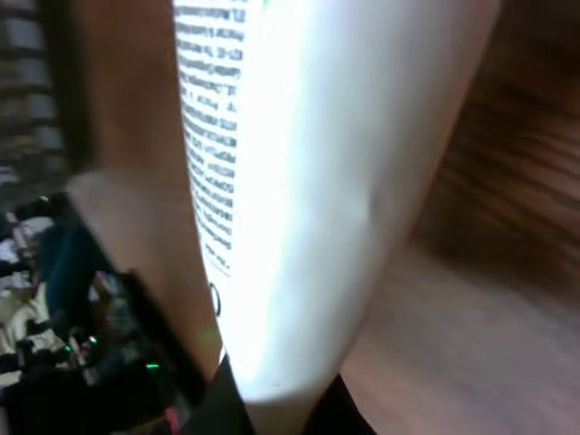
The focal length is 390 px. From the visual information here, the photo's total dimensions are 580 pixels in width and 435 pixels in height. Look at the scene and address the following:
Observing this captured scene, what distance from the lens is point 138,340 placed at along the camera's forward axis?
42.0cm

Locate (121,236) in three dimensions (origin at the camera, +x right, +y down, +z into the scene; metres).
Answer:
(-0.205, 0.023, 0.468)

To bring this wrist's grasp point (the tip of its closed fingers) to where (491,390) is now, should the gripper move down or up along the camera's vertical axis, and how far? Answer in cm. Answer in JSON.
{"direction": "down", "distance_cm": 2.8}

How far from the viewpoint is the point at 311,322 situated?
0.062m

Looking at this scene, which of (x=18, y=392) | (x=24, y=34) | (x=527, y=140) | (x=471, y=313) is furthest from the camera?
(x=24, y=34)

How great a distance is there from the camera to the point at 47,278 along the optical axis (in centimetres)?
190.6

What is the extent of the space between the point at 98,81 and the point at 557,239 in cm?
39.3

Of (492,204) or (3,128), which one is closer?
(492,204)

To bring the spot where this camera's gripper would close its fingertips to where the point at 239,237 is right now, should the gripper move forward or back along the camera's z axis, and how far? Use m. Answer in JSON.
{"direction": "back", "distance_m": 0.030}

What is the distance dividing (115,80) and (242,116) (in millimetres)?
328

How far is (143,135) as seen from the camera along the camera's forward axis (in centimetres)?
32.5

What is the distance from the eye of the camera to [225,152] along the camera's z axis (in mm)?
66

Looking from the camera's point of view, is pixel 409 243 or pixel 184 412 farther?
pixel 184 412

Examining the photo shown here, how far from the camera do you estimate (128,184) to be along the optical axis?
39.1 centimetres

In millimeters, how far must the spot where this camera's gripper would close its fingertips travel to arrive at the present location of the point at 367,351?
104

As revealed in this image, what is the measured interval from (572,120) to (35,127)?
0.480 m

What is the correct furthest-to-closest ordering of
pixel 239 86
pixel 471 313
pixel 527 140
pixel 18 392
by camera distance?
pixel 18 392 > pixel 471 313 > pixel 527 140 > pixel 239 86

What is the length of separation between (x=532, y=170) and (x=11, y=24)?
45.6cm

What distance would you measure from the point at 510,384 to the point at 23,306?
2.259 meters

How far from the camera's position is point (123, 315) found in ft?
1.536

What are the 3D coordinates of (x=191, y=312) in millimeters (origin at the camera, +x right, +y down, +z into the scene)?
(-90, 87, 356)

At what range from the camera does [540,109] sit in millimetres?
106

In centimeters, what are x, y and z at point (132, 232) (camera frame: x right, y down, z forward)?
(-17.7, 1.7, 43.3)

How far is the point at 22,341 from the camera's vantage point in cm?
172.5

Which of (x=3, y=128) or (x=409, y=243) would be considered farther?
(x=3, y=128)

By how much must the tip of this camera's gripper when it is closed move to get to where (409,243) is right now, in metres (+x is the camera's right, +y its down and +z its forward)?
(0.049, -0.025, 0.056)

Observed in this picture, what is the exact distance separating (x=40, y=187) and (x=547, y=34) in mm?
505
